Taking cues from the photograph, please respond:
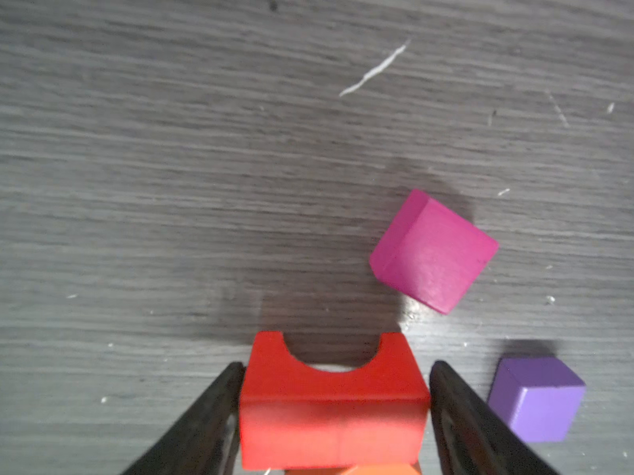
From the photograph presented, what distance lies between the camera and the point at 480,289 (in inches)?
4.06

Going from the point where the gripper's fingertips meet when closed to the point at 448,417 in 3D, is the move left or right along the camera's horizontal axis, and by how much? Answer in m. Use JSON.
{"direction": "right", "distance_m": 0.035}

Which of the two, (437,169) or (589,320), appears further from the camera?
(589,320)

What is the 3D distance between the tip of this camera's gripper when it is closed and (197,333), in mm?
55

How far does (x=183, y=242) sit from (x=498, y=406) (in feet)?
0.478

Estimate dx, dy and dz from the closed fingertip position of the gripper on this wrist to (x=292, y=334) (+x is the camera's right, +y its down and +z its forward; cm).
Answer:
(-1.5, -1.1, 1.3)

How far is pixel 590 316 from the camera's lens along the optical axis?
0.357 feet

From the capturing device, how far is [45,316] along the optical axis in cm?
10.4

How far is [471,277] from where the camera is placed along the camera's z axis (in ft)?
0.275

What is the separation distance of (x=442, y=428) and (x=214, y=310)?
87 mm

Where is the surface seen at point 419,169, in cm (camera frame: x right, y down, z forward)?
(3.5, -2.2, 8.7)

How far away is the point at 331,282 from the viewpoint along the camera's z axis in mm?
101

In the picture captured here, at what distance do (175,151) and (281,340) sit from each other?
71mm

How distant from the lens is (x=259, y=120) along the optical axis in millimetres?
82

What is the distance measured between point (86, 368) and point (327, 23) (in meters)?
0.144

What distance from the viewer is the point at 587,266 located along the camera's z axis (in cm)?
10.1

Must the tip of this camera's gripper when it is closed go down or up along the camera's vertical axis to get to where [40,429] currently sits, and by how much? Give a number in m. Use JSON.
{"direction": "down", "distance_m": 0.027}

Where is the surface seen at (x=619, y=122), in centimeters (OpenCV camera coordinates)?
(10.4, -3.7, 8.2)

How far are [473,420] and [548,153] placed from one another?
8.4 cm

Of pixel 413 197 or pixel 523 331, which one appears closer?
pixel 413 197

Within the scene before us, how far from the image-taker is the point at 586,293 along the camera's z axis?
0.105m

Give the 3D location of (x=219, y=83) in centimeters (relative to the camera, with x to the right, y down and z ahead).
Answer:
(-2.8, -4.3, 7.9)

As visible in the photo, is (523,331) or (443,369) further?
(523,331)

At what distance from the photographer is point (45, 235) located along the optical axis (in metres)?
0.094

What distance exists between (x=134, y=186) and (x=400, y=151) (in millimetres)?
87
